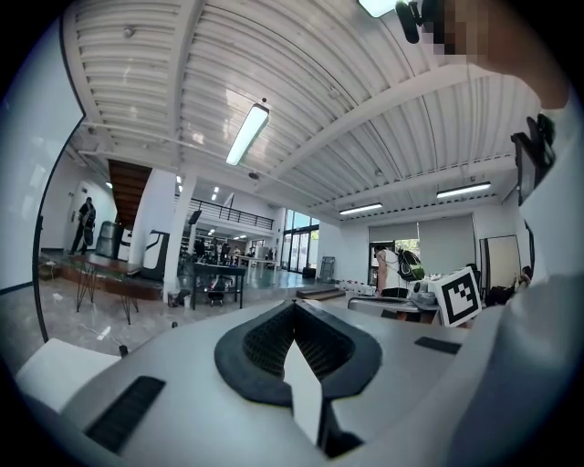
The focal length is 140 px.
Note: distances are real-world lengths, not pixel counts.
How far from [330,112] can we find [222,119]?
147.8cm

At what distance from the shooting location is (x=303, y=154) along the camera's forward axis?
1.95 m

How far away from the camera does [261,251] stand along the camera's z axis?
4976mm

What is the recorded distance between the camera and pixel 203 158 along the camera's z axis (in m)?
2.33

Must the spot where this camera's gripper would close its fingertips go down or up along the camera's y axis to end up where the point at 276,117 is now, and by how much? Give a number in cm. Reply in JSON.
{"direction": "up", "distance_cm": 158.6}

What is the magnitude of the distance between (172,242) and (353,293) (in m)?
5.43

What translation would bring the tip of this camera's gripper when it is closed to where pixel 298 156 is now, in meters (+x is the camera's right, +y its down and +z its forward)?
(0.086, -1.262, 1.893)

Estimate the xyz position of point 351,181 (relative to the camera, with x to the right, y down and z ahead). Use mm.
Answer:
(1291, -1140, 2777)

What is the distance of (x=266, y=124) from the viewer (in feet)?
5.31

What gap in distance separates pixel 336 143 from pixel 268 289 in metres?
3.56

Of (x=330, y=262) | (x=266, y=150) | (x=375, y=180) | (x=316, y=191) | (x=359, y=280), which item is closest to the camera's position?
(x=266, y=150)

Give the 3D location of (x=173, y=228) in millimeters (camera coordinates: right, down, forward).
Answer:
(-2371, -88, 2242)

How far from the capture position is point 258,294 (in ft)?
10.76

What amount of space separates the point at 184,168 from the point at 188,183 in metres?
0.37

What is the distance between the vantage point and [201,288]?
2.36m

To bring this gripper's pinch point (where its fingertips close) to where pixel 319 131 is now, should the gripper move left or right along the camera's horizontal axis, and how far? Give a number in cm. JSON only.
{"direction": "right", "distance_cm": 36.9}

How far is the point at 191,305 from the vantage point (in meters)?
2.15

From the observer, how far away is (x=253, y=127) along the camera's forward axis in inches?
52.89

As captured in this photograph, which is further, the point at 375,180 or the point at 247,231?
the point at 247,231

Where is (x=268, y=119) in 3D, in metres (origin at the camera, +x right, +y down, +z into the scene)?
(-0.328, -1.541, 1.548)

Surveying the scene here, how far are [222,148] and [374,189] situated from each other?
10.874 ft

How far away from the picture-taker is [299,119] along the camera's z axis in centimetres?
151.5

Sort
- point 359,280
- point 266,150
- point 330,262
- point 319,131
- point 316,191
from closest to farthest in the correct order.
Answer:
point 319,131 → point 266,150 → point 316,191 → point 359,280 → point 330,262

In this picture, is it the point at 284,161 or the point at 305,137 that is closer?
the point at 305,137

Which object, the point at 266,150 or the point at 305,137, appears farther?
the point at 266,150

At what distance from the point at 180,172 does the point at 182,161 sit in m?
0.25

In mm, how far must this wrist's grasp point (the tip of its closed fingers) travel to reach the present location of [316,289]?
4546
